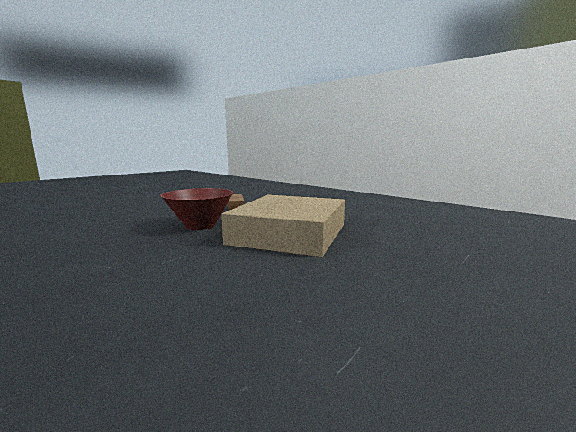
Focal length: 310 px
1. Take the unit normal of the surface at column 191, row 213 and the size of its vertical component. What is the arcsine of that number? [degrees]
32
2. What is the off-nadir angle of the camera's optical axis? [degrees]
76
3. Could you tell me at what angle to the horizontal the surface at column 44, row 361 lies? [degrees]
0
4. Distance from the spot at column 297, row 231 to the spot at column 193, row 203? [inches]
5.8
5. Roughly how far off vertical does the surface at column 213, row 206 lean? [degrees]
32
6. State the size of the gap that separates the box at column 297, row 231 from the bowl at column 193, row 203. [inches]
1.1
